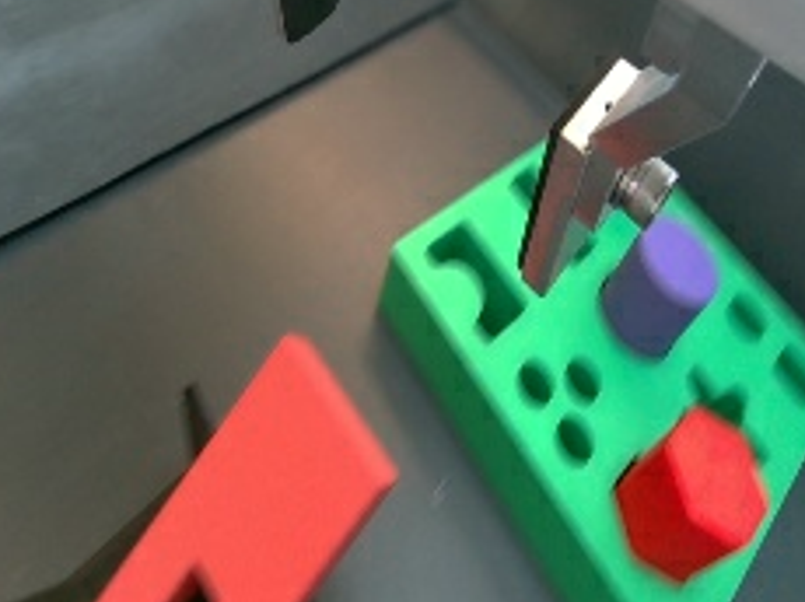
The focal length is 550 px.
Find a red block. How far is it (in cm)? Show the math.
Position in the image: (292, 474)
Endpoints: (172, 500), (309, 597)
Apparent span = √((309 − 172)² + (597 − 500)²) = 168 px
True span ≈ 6.7 cm
Depth = focal length × true span ÷ apparent span = 550 × 6.7 ÷ 168 = 21.9 cm
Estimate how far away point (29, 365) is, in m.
0.32
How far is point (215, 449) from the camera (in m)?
0.23
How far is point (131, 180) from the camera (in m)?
0.40
